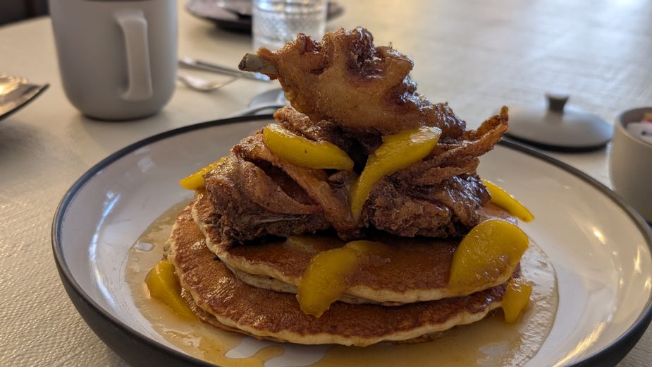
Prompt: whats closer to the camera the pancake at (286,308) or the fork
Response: the pancake

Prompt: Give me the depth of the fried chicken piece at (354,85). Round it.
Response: roughly 39cm

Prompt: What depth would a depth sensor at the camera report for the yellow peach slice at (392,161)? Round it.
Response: roughly 39cm

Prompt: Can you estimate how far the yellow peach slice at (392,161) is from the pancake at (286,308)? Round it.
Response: roughly 8cm

